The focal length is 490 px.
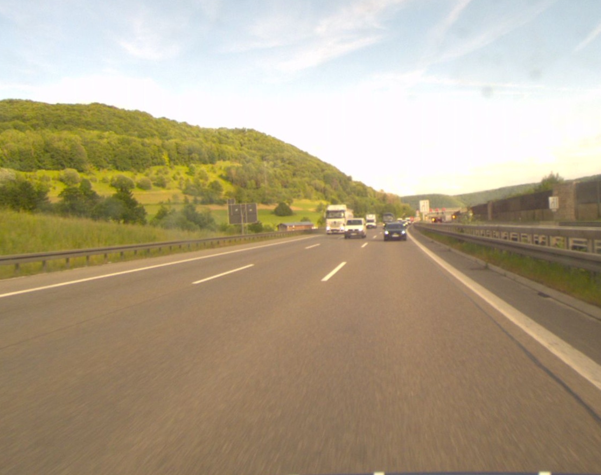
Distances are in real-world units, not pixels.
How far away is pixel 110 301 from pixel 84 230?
61.7ft

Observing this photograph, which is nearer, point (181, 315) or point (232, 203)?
point (181, 315)

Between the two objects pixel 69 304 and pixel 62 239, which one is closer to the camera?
pixel 69 304

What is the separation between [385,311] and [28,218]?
2506cm

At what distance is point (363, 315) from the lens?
8709mm

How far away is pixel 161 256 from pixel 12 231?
6.55 metres

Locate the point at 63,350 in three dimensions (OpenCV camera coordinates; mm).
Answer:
(-3176, 1553, 7490)

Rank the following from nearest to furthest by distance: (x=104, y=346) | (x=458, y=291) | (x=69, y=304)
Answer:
(x=104, y=346), (x=458, y=291), (x=69, y=304)

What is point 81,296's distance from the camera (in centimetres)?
1322

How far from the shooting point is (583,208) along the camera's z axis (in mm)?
58471

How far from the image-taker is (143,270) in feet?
65.8

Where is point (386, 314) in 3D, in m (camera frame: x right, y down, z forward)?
(1.59, 1.36, 8.54)

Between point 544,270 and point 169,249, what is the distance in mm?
24885

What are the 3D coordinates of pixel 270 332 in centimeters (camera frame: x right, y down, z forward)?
(-38, 145, 776)

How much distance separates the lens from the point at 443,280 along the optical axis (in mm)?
12831

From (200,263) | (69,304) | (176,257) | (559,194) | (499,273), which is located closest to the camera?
(69,304)

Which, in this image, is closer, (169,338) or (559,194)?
(169,338)

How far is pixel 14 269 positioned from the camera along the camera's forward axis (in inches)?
809

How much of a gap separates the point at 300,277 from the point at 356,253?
10.2 m

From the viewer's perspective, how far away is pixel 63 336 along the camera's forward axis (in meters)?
8.38

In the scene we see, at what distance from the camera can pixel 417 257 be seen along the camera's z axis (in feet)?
69.6

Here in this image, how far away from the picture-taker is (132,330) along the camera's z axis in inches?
339

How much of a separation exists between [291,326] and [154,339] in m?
2.03
